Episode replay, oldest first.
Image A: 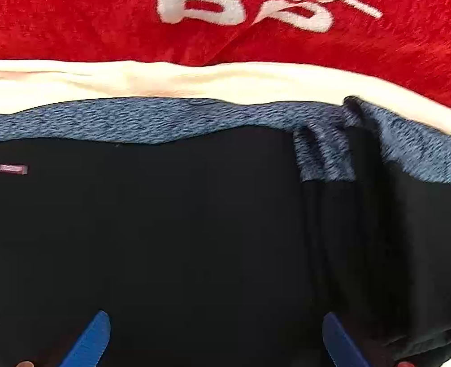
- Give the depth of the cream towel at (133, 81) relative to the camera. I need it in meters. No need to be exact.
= 0.22
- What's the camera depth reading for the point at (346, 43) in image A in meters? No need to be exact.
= 0.19
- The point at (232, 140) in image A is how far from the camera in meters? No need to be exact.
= 0.16
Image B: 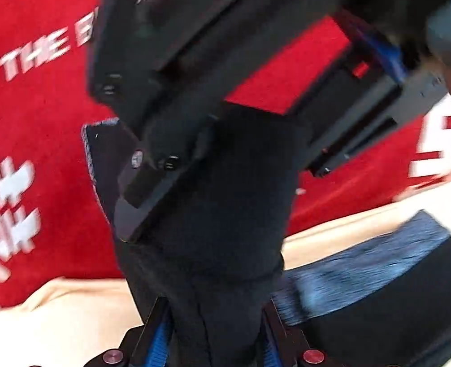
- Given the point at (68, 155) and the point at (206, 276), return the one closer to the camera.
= point at (206, 276)
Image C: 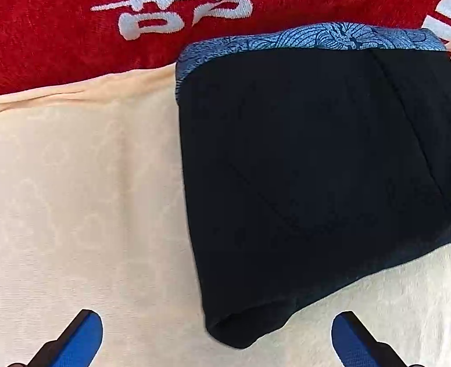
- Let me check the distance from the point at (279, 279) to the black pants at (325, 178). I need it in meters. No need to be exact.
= 0.07
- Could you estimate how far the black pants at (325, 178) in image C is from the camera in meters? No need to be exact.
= 0.16
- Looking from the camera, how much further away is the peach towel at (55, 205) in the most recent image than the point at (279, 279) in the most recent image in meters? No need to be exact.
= 0.10
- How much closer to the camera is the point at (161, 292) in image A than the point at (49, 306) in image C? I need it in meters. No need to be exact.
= 0.06
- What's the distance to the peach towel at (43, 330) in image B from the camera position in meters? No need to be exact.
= 0.30
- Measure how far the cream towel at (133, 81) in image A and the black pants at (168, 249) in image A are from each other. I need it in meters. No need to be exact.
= 0.15
